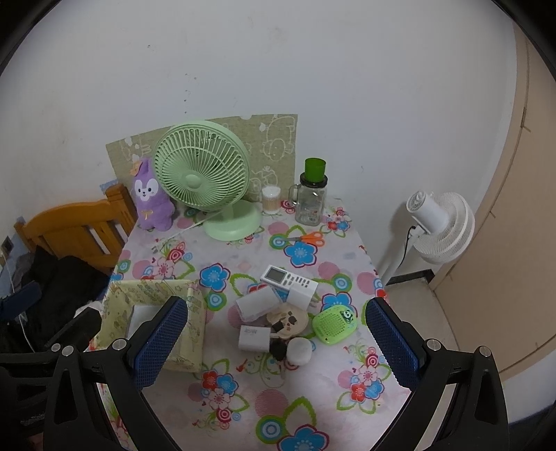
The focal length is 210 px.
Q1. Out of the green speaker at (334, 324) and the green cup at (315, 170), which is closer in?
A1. the green speaker

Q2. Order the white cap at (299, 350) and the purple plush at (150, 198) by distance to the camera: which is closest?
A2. the white cap

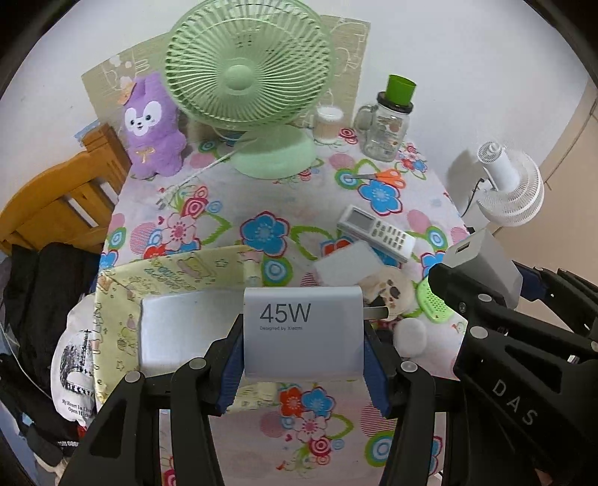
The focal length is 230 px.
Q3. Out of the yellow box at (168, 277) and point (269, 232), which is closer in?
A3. the yellow box at (168, 277)

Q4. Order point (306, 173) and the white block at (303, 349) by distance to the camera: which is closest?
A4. the white block at (303, 349)

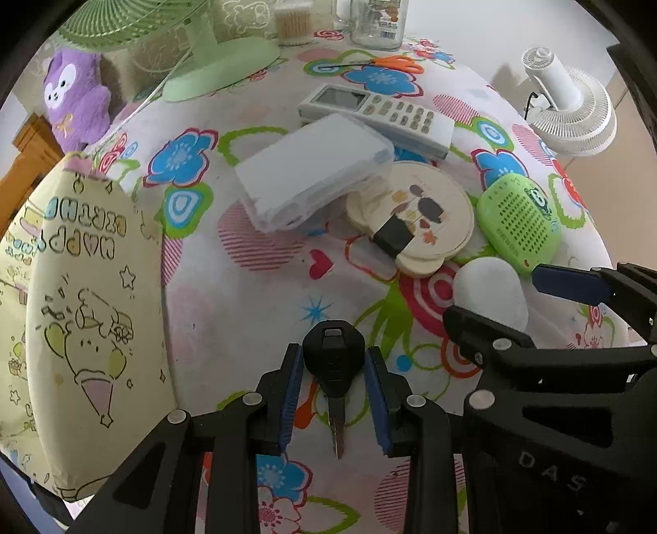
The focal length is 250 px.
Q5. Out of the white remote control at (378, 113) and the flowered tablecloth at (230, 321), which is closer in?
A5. the flowered tablecloth

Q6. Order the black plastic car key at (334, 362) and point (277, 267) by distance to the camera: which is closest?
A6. the black plastic car key at (334, 362)

